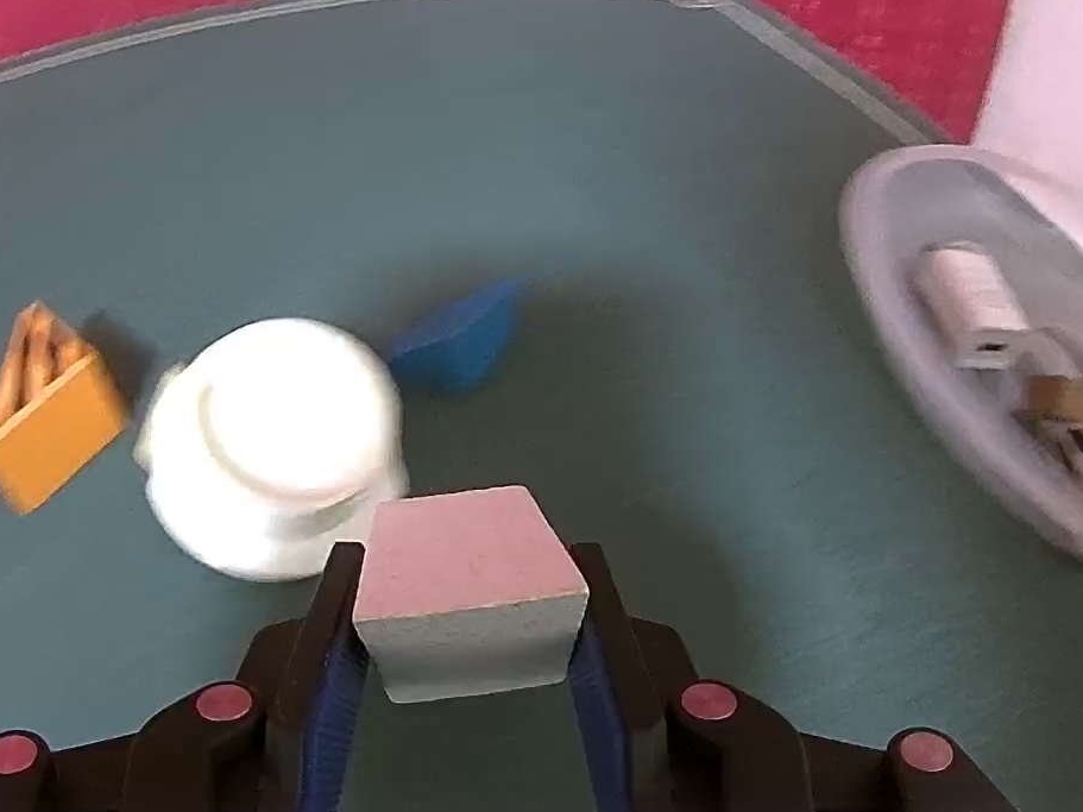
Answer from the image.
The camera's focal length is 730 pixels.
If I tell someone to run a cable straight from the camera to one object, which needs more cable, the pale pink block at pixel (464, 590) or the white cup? the white cup
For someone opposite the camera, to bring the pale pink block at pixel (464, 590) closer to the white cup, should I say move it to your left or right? right
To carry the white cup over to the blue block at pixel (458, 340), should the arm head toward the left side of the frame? no
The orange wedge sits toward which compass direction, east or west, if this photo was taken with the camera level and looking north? west
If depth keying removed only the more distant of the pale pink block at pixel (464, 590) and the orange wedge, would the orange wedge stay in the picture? no
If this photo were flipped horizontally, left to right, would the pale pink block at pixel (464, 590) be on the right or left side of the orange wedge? left
